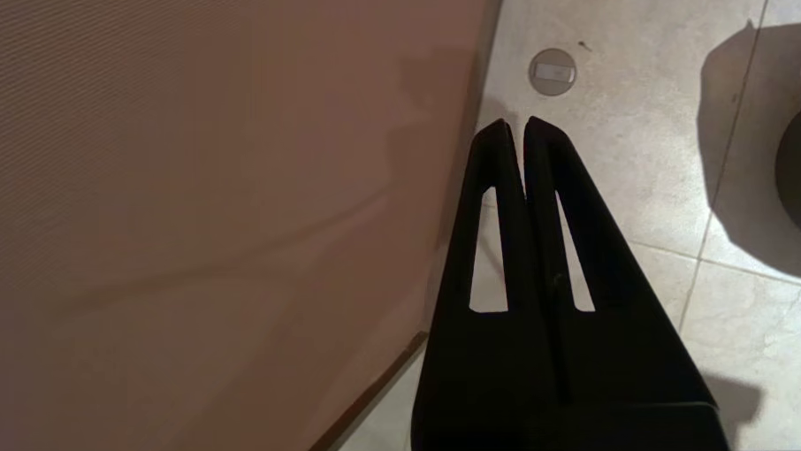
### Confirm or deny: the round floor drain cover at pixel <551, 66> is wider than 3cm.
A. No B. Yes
B

